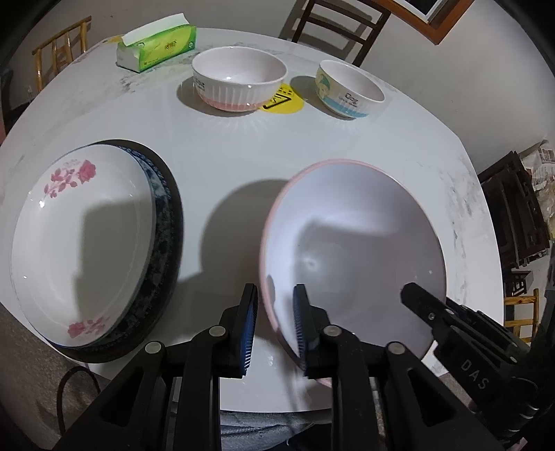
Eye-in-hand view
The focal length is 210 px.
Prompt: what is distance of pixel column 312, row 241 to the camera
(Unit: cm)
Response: Depth: 18.0 cm.

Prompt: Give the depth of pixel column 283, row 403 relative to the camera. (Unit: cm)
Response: 14.4 cm or so.

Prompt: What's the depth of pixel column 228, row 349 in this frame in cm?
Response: About 7.1 cm.

